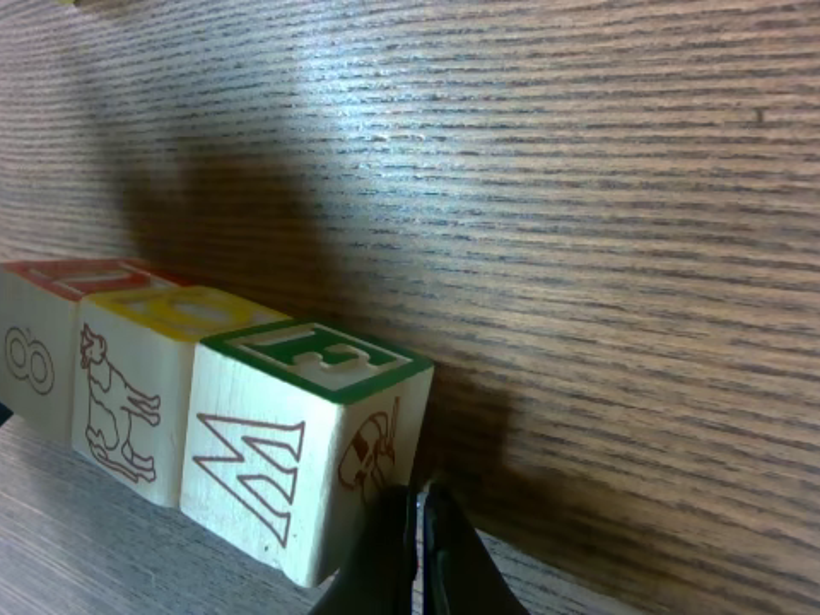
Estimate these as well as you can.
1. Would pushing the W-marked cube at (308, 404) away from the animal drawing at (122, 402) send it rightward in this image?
yes
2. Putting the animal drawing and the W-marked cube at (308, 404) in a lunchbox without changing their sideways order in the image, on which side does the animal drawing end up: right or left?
left
